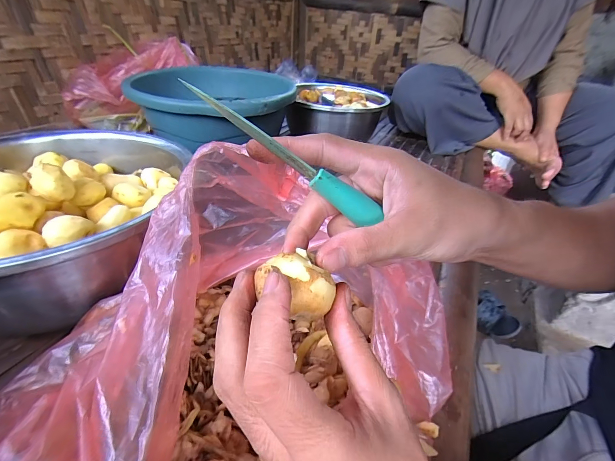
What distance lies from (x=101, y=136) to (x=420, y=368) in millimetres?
505

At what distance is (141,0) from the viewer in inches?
31.24

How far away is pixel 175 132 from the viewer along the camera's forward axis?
0.586 metres

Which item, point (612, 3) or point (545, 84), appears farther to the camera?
point (612, 3)

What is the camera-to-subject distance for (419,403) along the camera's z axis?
230mm

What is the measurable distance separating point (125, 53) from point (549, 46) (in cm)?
110.3

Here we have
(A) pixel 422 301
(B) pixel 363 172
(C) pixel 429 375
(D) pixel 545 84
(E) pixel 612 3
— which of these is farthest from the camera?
(E) pixel 612 3

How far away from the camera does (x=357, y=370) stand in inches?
5.88

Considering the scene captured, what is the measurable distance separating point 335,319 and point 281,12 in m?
1.509

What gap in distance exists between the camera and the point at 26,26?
0.613 metres

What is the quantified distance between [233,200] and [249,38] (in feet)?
3.805

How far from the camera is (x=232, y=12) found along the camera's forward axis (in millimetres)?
1082

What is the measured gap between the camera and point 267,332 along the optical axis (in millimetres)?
117

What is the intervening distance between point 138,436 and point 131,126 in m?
0.702

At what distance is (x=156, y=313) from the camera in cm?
18.6

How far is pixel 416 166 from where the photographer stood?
0.182 meters

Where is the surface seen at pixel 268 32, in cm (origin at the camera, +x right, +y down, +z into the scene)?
(-16.3, -82.3, 127.5)

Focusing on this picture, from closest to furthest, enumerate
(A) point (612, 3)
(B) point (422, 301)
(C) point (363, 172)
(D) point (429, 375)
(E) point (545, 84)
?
(C) point (363, 172), (D) point (429, 375), (B) point (422, 301), (E) point (545, 84), (A) point (612, 3)

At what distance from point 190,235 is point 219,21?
1120 mm

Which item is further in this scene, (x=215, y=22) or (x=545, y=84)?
(x=215, y=22)

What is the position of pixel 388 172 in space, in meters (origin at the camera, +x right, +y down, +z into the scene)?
(0.048, -0.034, 0.180)

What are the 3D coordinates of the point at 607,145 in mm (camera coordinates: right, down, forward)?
(825, -233, 846)

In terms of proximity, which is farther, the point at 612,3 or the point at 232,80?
the point at 612,3
